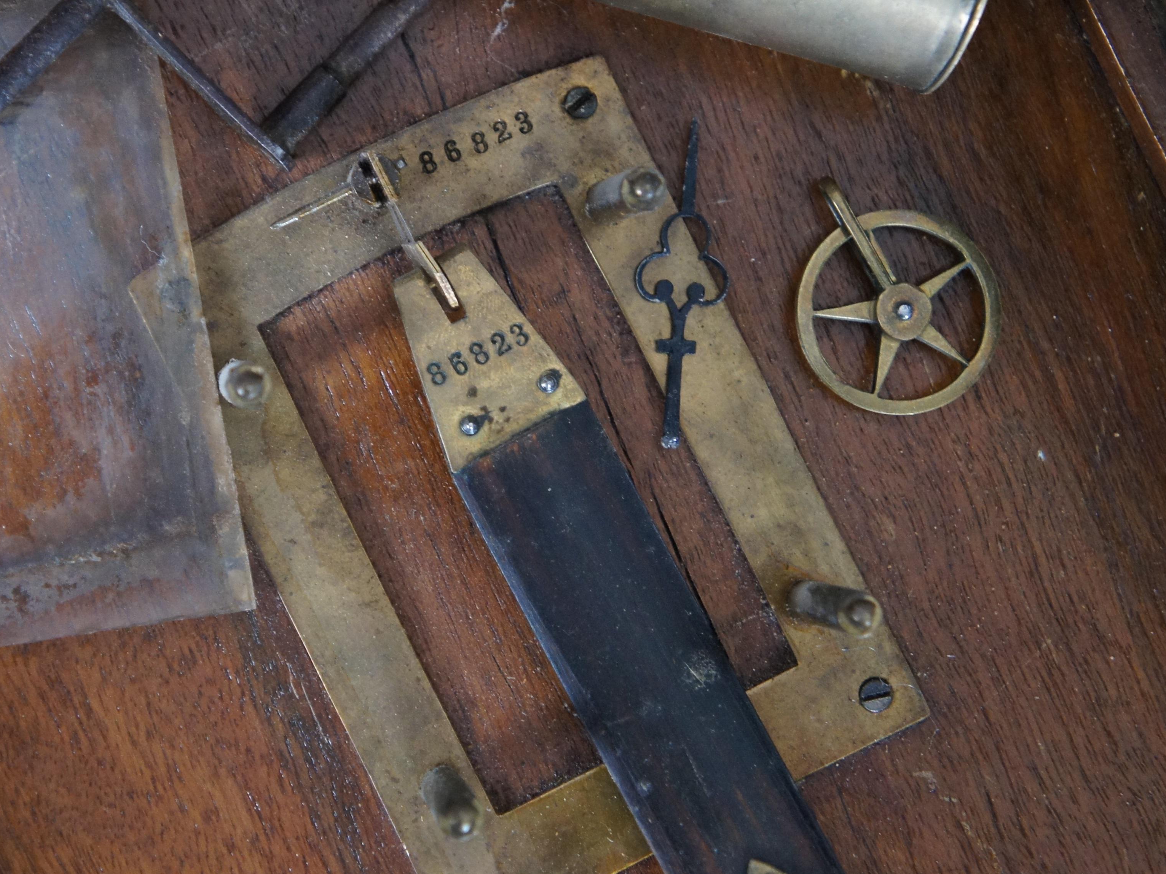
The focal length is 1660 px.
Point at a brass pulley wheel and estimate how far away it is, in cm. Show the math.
Position in the image: (894, 306)
Opposite edges: (826, 179), (947, 402)
Span in pixels = √((947 - 826)² + (402 - 179)²) = 254 px
True span ≈ 4.4 cm
Depth = focal length · true span / span in pixels = 1660 · 4.4 / 254 = 28.8 cm
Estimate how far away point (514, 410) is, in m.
0.28
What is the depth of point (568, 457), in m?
0.28
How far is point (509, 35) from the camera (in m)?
0.29
